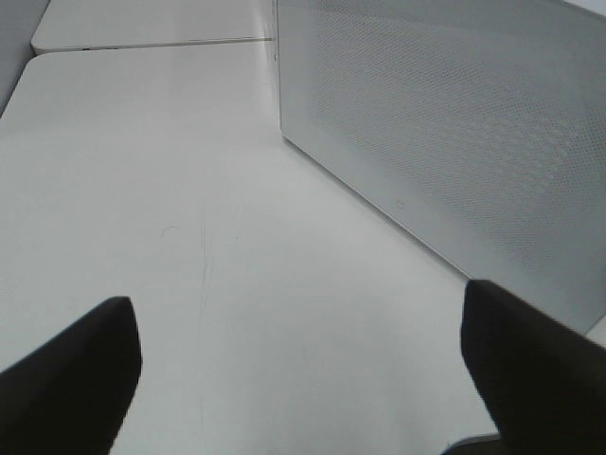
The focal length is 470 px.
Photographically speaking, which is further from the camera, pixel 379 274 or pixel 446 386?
pixel 379 274

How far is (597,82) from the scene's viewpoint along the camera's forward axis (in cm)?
25.0

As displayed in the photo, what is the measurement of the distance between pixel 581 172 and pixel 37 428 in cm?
29.8

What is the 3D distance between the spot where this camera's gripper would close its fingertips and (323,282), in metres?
0.307

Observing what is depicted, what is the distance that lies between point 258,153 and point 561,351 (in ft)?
1.559

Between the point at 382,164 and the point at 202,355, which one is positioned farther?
the point at 382,164

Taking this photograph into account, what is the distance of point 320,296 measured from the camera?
1.361ft

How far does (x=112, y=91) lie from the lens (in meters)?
0.620

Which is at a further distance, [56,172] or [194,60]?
[194,60]

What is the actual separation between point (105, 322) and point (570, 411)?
0.299ft

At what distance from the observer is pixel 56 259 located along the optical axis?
0.441 m

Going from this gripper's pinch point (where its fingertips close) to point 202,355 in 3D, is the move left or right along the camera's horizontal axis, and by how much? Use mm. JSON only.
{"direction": "left", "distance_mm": 80}

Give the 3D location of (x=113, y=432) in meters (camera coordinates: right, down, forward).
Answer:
(-0.042, 0.051, 0.106)

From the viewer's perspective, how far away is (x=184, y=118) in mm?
583

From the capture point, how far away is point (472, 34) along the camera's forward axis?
0.964 feet

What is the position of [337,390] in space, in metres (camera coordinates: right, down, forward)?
(0.028, 0.140, 0.360)

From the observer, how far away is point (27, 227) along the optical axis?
0.467 m

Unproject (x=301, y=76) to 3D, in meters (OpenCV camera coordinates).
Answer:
(0.000, -0.127, 0.456)

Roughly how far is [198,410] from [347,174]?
261 millimetres

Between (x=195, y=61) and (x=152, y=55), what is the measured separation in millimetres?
65

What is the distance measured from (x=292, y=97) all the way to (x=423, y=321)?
0.842 feet

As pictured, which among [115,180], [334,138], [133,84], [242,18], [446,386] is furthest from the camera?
[242,18]

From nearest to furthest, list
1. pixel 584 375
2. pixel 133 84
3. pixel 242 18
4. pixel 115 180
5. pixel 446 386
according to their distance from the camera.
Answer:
pixel 584 375
pixel 446 386
pixel 115 180
pixel 133 84
pixel 242 18

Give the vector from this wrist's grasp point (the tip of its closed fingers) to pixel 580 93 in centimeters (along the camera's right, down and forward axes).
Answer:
(15.4, -9.4, 13.9)

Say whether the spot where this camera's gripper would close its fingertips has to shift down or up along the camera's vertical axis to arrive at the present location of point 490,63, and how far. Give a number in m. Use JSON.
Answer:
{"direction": "up", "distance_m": 0.121}

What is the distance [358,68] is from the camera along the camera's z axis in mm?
388

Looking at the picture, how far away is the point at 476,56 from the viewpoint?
0.981 ft
